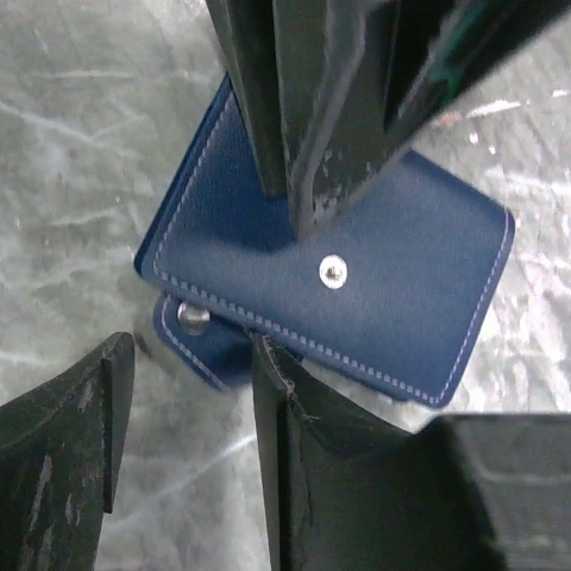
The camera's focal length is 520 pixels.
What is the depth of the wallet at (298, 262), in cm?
16.4
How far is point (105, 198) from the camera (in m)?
0.153
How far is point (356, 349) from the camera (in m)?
0.155
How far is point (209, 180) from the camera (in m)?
0.147
